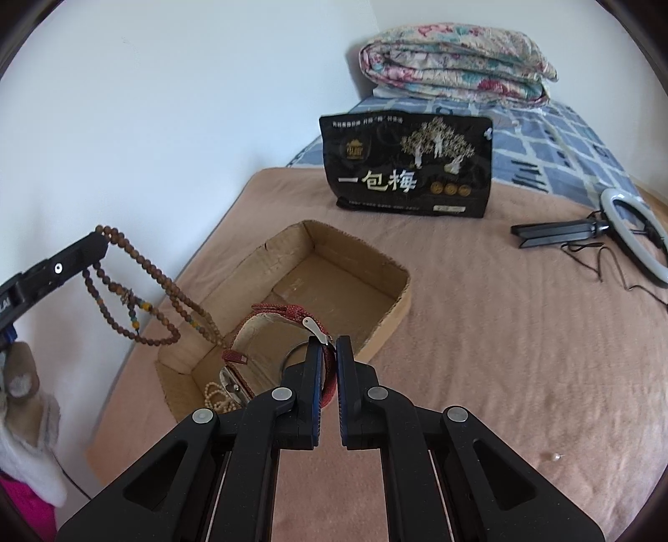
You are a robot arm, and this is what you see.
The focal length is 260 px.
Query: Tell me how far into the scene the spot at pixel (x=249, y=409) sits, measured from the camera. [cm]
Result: 6.9
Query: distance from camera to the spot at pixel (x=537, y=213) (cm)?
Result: 29.6
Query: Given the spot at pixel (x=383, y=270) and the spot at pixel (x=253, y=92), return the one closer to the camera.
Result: spot at pixel (x=383, y=270)
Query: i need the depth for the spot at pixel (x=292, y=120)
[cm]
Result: 59.1
